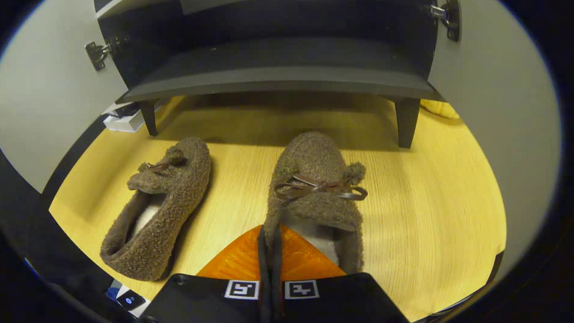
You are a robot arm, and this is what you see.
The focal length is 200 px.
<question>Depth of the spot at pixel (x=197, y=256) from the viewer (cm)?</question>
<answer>17.8 cm.</answer>
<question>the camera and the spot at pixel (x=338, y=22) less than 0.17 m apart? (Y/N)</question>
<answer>N.</answer>
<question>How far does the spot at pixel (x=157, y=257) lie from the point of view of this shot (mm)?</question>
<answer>135 mm.</answer>
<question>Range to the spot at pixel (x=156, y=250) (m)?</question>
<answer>0.136 m.</answer>
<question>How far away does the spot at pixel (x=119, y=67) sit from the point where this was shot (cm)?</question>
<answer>19.4 cm.</answer>
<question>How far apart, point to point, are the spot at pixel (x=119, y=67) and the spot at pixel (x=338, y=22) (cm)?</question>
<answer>44.2 cm.</answer>
